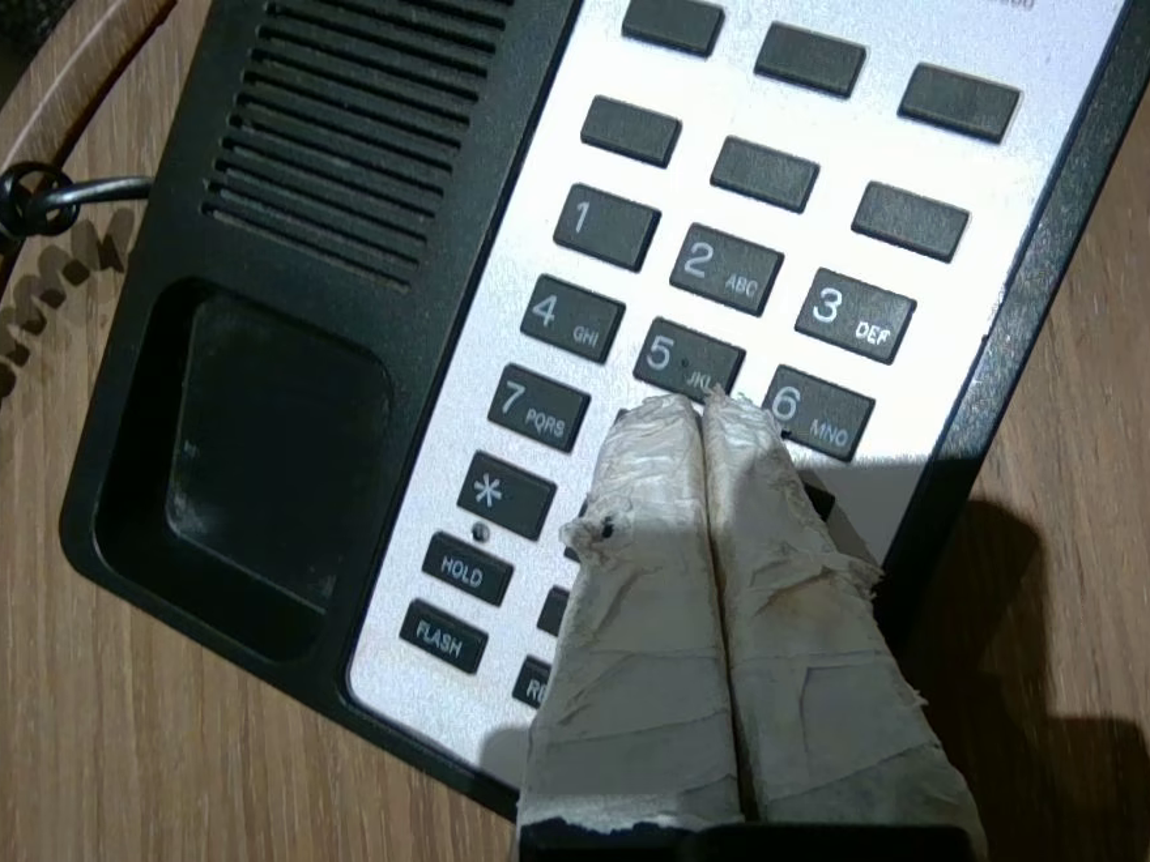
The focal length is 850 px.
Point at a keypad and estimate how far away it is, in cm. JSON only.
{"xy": [722, 269], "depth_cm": 11.9}
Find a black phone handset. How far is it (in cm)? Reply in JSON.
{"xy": [20, 204], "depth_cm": 18.2}
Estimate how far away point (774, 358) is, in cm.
11.9
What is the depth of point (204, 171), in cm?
14.1
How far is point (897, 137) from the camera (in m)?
0.113
